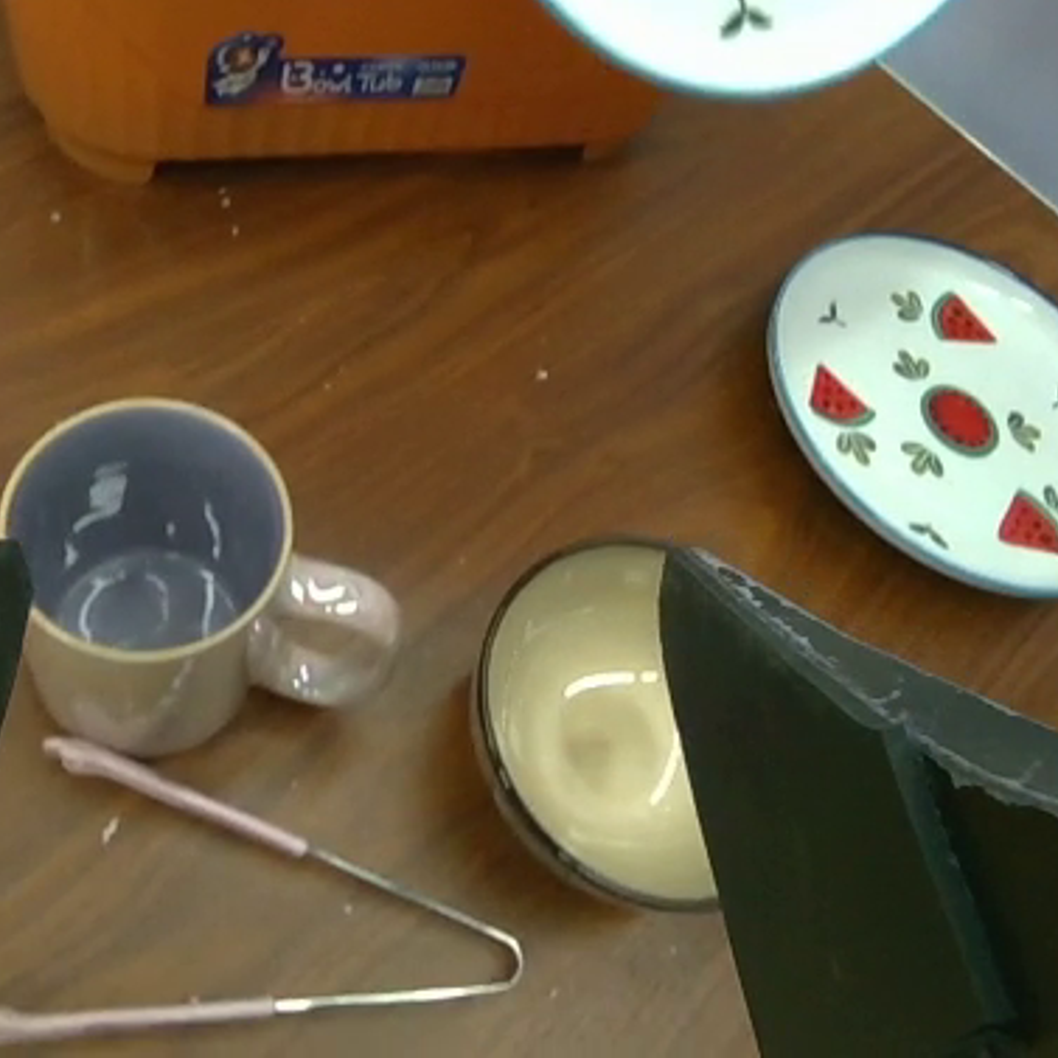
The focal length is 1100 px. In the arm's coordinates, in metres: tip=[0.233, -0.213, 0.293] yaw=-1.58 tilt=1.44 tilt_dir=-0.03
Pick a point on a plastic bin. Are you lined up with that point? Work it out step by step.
Plastic bin: pixel (141, 4)
Going straight down, the gripper lands at: (234, 914)
Gap right in the image ≈ -0.068 m
Gap up in the image ≈ 0.311 m
Image right, in the arm's axes = (cos(yaw), sin(yaw)) = (cos(-1.58), sin(-1.58)) = (-0.009, -1.000)
Image up, in the arm's axes = (-sin(yaw), cos(yaw)) = (1.000, -0.009)
Move = gap right × image right + gap up × image up = -0.068 × (-0.009, -1.000) + 0.311 × (1.000, -0.009) = (0.312, 0.065) m
Goal = tip + move = (0.233, -0.213) + (0.312, 0.065) = (0.545, -0.148) m
Distance to move = √(0.312² + 0.065²) = 0.319 m
Lined up (within 0.02 m)? 0.319 ≥ 0.02, so no
